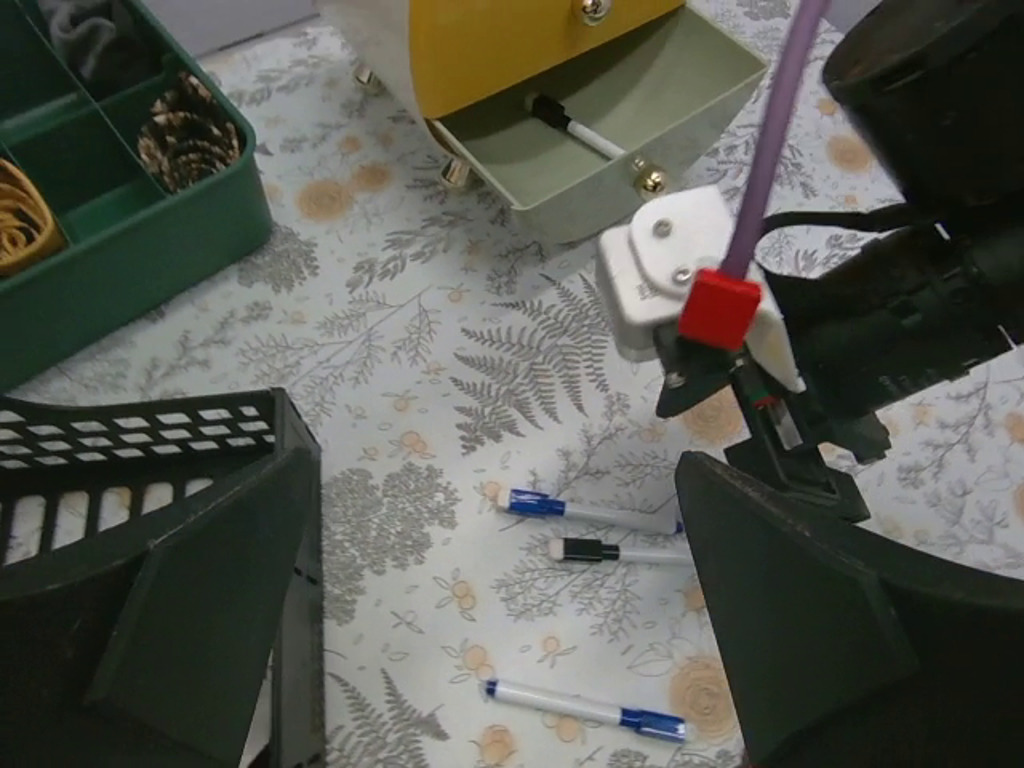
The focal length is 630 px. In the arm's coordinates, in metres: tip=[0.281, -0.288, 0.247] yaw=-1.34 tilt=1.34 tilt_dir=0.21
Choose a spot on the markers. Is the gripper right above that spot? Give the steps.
Markers: pixel (592, 512)
Where the gripper would land: (449, 599)
Gap right in the image ≈ 0.082 m
Gap up in the image ≈ 0.049 m
Image right, in the arm's axes = (cos(yaw), sin(yaw)) = (cos(-1.34), sin(-1.34)) = (0.229, -0.973)
Image up, in the arm's axes = (-sin(yaw), cos(yaw)) = (0.973, 0.229)
Move = gap right × image right + gap up × image up = 0.082 × (0.229, -0.973) + 0.049 × (0.973, 0.229) = (0.066, -0.069) m
Goal = tip + move = (0.281, -0.288) + (0.066, -0.069) = (0.347, -0.357) m
Distance to move = √(0.066² + (-0.069)²) = 0.095 m
Lined up (within 0.02 m)? 0.095 ≥ 0.02, so no
